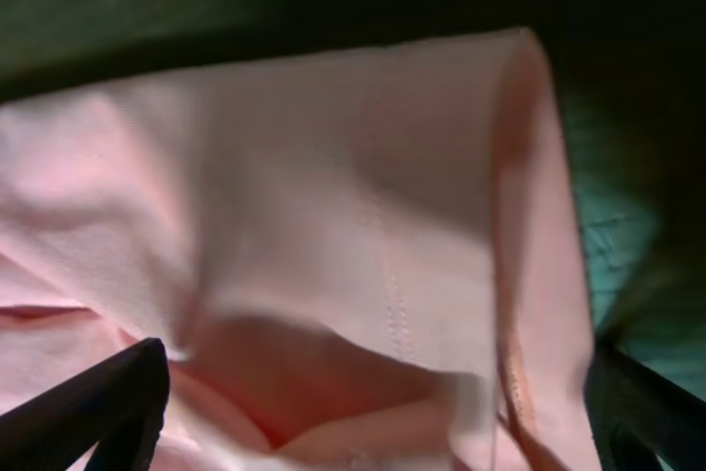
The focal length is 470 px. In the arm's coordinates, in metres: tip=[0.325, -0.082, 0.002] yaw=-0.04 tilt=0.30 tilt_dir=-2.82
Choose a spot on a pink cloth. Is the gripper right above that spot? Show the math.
Pink cloth: pixel (296, 215)
Spot straight below the gripper: (381, 365)
Offset right in the image ≈ -0.018 m
Offset up in the image ≈ 0.031 m
Image right, in the arm's axes = (cos(yaw), sin(yaw)) = (cos(-0.04), sin(-0.04)) = (0.999, -0.040)
Image up, in the arm's axes = (-sin(yaw), cos(yaw)) = (0.040, 0.999)
Move = offset right × image right + offset up × image up = -0.018 × (0.999, -0.040) + 0.031 × (0.040, 0.999) = (-0.017, 0.032) m
Target = tip + move = (0.325, -0.082) + (-0.017, 0.032) = (0.308, -0.050) m
Distance to move = √((-0.017)² + 0.032²) = 0.036 m
Lined up (within 0.02 m)? 0.036 ≥ 0.02, so no
